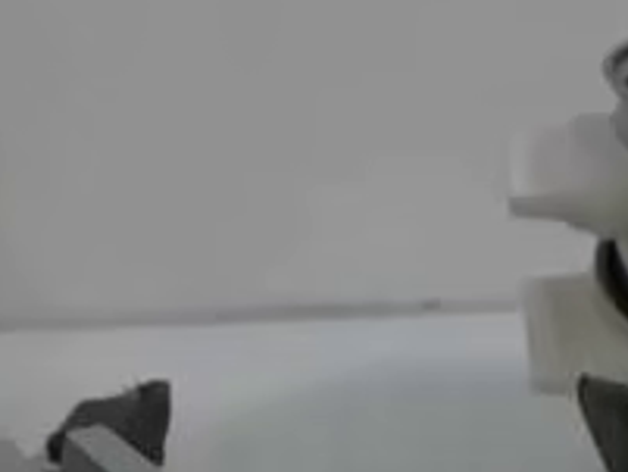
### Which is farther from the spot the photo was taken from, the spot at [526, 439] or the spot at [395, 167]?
the spot at [395, 167]

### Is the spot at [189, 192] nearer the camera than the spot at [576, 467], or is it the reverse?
the spot at [576, 467]

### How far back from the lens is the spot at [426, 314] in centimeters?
70.2 cm

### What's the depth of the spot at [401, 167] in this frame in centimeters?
67.9 cm

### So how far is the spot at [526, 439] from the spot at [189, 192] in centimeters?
28.1 cm

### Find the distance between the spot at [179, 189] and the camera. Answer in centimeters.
69.7 cm

